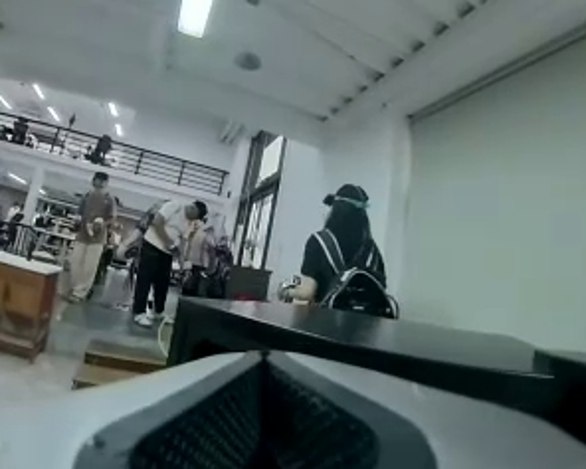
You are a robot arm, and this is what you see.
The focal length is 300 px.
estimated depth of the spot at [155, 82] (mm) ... 2602
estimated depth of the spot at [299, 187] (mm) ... 3781
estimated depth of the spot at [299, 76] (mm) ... 2568
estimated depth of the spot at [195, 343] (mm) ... 282
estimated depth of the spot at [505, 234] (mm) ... 1601
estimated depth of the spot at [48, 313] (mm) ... 2040
